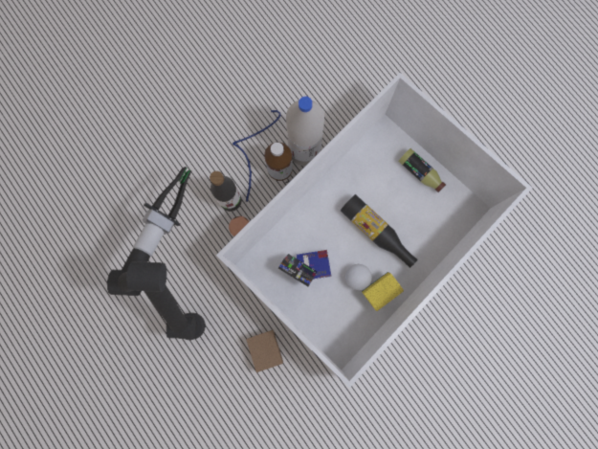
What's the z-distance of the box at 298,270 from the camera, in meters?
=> 1.21
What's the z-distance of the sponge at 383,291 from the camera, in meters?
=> 1.22
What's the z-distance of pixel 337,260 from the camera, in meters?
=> 1.31
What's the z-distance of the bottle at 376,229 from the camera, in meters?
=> 1.26
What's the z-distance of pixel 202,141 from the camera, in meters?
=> 1.37
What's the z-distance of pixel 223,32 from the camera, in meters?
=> 1.43
